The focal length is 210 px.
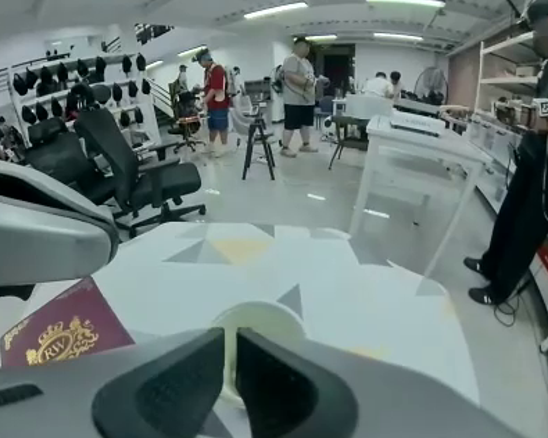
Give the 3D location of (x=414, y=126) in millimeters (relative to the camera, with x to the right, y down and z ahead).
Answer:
(703, -449, 930)

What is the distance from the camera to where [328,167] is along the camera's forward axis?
2.81 meters

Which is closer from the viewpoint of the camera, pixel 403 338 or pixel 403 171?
pixel 403 338

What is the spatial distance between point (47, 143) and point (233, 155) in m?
2.48

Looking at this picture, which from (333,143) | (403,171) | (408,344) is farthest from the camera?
(333,143)

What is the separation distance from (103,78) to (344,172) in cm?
361.9

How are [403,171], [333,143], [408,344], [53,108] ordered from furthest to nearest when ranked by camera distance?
1. [333,143]
2. [53,108]
3. [403,171]
4. [408,344]

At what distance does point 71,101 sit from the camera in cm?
170.2

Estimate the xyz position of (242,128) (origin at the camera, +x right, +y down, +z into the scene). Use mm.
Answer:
(-317, -978, 2126)

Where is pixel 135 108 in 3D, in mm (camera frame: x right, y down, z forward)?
(-2125, -1811, 2642)

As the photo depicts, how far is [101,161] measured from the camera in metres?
1.46

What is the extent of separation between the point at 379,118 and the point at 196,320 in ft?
5.00

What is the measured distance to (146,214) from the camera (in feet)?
5.58

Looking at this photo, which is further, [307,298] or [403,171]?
[403,171]

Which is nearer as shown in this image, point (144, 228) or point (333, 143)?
point (144, 228)

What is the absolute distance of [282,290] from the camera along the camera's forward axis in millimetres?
256

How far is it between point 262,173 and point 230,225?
7.395 ft

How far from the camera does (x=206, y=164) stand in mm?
2929

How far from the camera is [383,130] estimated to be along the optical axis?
35.78 inches

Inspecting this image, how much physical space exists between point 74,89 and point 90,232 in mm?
1414

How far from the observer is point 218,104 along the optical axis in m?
2.78

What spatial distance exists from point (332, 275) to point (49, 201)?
11.57 inches

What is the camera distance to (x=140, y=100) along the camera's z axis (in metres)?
2.73
